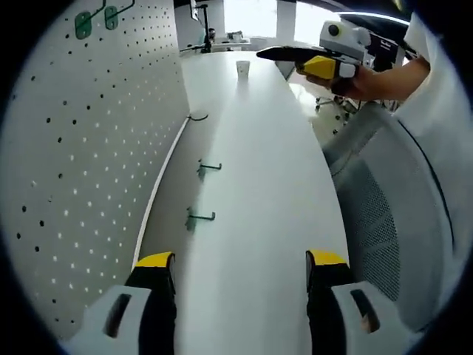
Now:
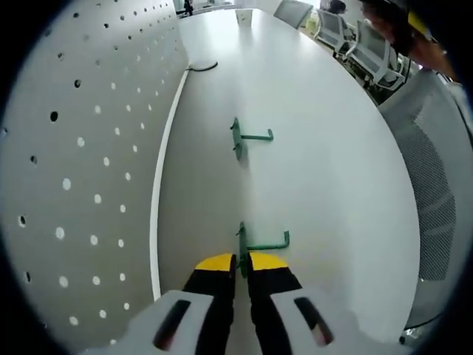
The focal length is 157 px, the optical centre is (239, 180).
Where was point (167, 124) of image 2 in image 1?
[169, 154]
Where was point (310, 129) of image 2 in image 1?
[245, 164]
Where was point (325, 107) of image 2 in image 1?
[265, 150]
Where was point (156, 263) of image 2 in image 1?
[146, 220]
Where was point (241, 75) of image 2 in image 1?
[218, 127]
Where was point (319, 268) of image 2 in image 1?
[229, 238]
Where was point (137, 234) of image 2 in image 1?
[142, 200]
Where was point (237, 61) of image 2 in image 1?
[220, 115]
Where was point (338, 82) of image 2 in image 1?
[289, 130]
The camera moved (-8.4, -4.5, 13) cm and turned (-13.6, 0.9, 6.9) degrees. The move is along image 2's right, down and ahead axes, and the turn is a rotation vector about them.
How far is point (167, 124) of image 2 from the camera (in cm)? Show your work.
Match in image 1: (169, 154)
Lens distortion: too large to triangulate
Depth by eye ≈ 17.2 cm
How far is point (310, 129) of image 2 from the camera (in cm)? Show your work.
Match in image 1: (245, 164)
Lens distortion: too large to triangulate
Depth by eye ≈ 16.5 cm
